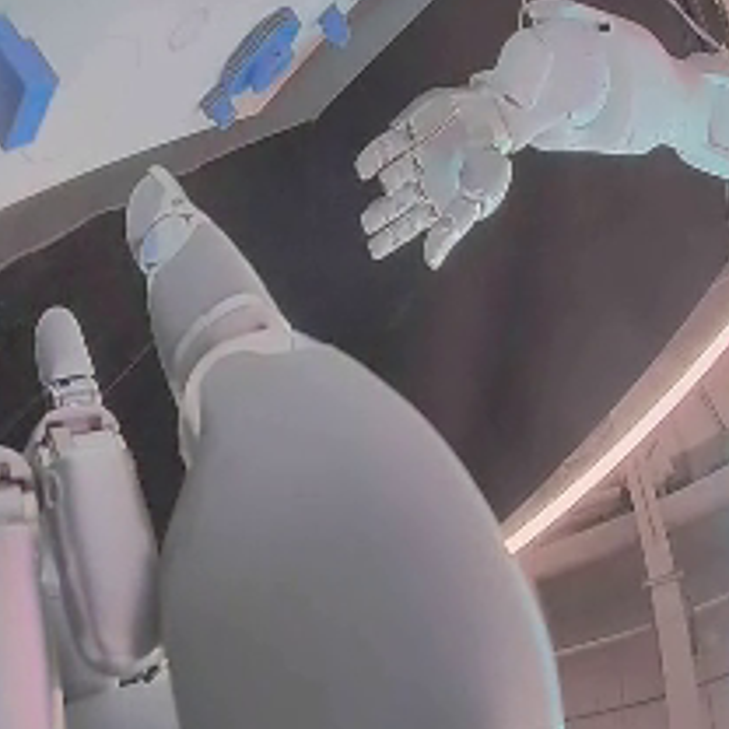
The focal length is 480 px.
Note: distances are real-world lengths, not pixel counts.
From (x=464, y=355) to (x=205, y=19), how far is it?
1.235m

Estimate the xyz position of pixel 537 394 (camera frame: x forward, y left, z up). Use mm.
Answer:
(1435, -528, -65)

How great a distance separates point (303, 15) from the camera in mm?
315

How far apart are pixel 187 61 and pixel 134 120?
0.041 metres

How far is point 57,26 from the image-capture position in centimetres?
11.6

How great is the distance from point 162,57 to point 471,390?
129.4 cm

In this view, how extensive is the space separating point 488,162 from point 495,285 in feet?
3.160

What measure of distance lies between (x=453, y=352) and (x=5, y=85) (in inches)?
52.24

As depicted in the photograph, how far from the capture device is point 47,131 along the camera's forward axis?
0.526 feet

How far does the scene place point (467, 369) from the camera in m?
1.393

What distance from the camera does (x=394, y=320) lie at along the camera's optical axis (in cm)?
132.2

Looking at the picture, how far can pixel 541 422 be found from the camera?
4.817ft

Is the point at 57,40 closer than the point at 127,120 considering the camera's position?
Yes

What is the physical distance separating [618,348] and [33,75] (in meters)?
1.579

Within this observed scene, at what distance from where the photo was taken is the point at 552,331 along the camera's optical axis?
1376 mm

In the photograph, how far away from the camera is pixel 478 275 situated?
1304 mm

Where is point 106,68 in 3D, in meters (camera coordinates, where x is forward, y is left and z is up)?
(0.163, 0.099, 0.103)

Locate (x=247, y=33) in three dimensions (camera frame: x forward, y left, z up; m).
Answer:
(0.258, 0.061, 0.162)

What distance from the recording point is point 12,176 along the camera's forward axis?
0.538 feet
